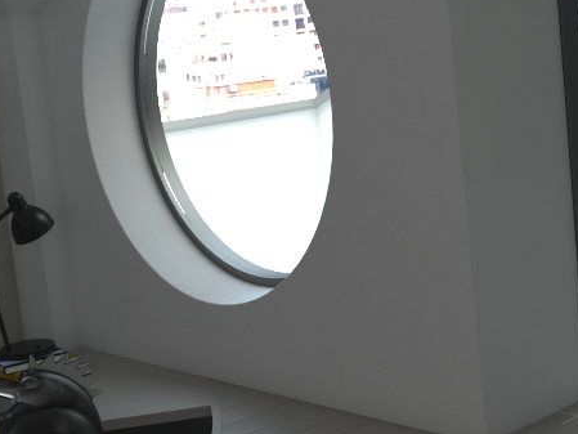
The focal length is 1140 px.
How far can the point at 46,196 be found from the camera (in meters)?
4.91

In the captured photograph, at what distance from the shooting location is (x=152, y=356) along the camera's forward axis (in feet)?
15.2

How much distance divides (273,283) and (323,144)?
19276 millimetres

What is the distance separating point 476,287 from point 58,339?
7.50ft

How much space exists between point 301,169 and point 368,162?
65.4 ft

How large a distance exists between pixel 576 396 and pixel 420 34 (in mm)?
1287

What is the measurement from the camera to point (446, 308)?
134 inches

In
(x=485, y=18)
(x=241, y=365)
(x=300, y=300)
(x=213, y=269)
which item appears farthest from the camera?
(x=213, y=269)

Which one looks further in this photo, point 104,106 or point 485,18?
point 104,106

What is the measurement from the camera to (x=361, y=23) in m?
3.46

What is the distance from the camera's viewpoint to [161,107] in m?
32.1

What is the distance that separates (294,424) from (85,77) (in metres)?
1.78

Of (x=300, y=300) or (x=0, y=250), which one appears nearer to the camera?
(x=300, y=300)

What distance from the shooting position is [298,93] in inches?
1292

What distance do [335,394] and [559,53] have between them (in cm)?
133

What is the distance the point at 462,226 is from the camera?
3306mm

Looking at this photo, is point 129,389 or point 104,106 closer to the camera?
point 129,389

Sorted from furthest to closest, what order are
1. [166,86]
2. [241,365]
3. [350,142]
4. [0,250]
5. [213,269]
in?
[166,86] > [0,250] > [213,269] > [241,365] > [350,142]

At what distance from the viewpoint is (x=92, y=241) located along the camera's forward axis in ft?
15.9

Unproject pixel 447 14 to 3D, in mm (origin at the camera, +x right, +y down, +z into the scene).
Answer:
(443, -567, 3205)

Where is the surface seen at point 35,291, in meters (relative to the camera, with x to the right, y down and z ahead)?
(-1.12, 0.33, 5.03)

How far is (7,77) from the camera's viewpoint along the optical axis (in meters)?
4.87

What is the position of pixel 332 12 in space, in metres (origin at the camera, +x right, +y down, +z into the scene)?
(0.14, -0.64, 3.53)
